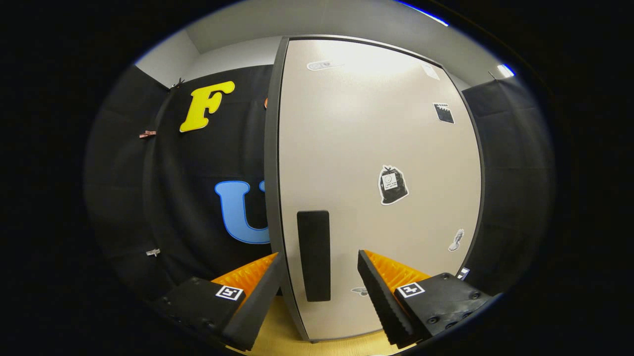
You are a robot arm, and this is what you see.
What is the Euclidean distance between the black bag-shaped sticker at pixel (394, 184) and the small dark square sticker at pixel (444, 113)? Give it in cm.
16.1
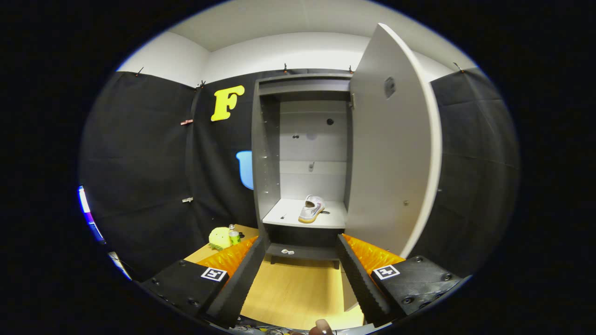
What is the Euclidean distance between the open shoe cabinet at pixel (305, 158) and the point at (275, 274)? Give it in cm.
66.8
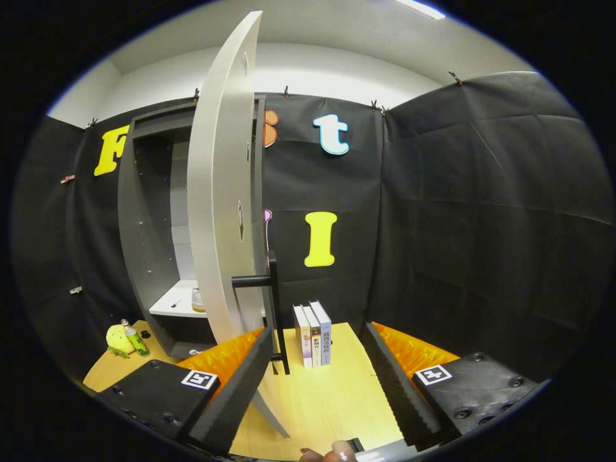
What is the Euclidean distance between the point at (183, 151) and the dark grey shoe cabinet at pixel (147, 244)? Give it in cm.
41.7
